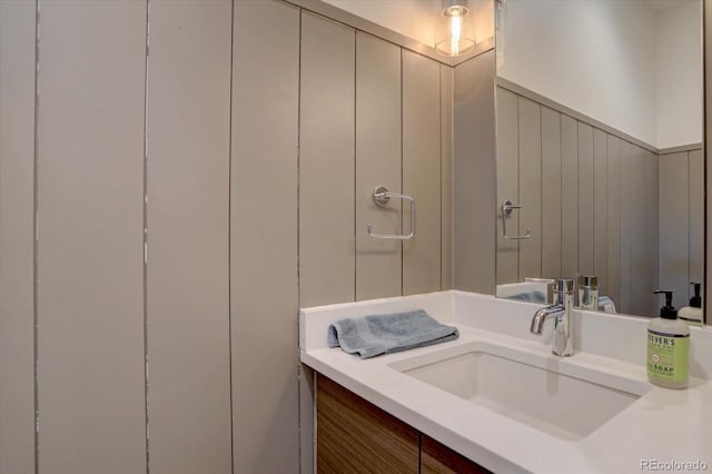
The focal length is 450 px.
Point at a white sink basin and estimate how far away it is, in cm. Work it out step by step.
Position in the image: (528, 387)
Endpoints: (391, 365), (631, 403)
Span in pixels = √((631 - 391)² + (403 - 365)²) = 243 px
Physical span ≈ 52.7 cm
Distance from the camera = focal length × physical span / span in pixels = 450 × 52.7 / 243 = 97.6 cm
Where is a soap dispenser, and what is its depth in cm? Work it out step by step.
Position in the image: (668, 347)
Endpoints: (666, 290), (669, 387)
Span in pixels = √((669 - 666)² + (387 - 290)²) = 97 px
Physical span ≈ 17.0 cm
Distance from the camera = focal length × physical span / span in pixels = 450 × 17.0 / 97 = 78.9 cm
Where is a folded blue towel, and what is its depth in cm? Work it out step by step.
Position in the image: (388, 333)
Endpoints: (328, 337), (456, 328)
Span in pixels = √((456 - 328)² + (337 - 328)²) = 128 px
Physical span ≈ 29.7 cm
Distance from the camera = focal length × physical span / span in pixels = 450 × 29.7 / 128 = 104.4 cm
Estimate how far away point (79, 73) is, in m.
0.798
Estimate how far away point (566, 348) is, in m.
0.961
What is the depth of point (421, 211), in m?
1.223
